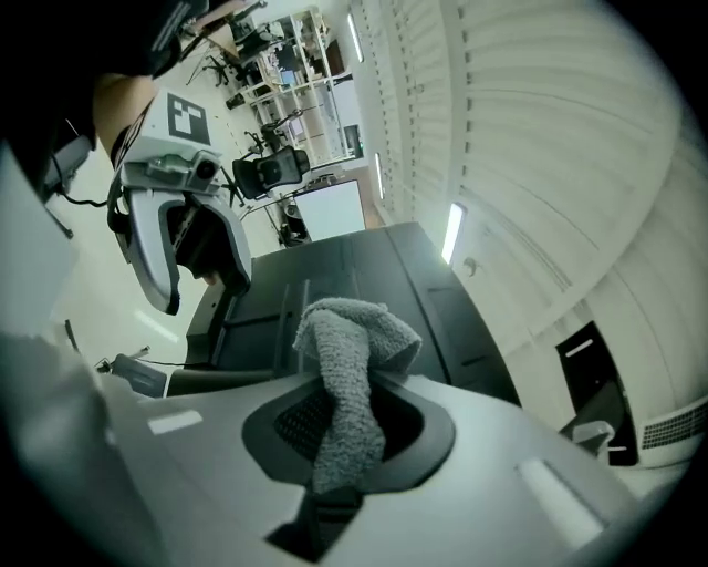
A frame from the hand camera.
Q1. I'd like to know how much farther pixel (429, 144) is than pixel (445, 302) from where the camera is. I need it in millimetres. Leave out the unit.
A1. 1636

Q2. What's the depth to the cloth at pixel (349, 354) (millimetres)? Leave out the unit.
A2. 88

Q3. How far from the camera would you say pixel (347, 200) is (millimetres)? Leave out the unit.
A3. 2203

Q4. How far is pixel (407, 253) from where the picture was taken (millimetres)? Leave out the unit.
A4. 413

